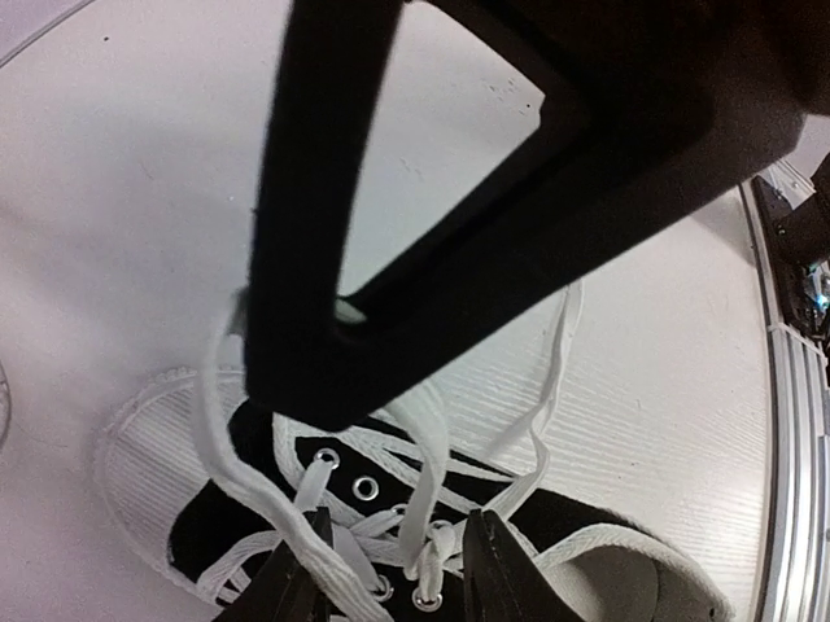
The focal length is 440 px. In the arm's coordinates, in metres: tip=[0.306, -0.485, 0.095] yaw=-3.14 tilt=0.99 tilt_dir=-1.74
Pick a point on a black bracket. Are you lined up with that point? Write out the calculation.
Black bracket: at (326, 259)
Spot straight below the gripper: (376, 527)
Error right in the image ≈ -0.025 m
Error up in the image ≈ 0.025 m
Image right, in the arm's axes = (cos(yaw), sin(yaw)) = (cos(-3.14), sin(-3.14)) = (-1.000, -0.002)
Image up, in the arm's axes = (-sin(yaw), cos(yaw)) = (0.002, -1.000)
Move = error right × image right + error up × image up = -0.025 × (-1.000, -0.002) + 0.025 × (0.002, -1.000) = (0.025, -0.025) m
Target = tip + move = (0.306, -0.485) + (0.025, -0.025) = (0.331, -0.510) m
Length of the move = √(0.025² + (-0.025)²) = 0.035 m
Lined up (within 0.02 m)? 0.035 ≥ 0.02, so no
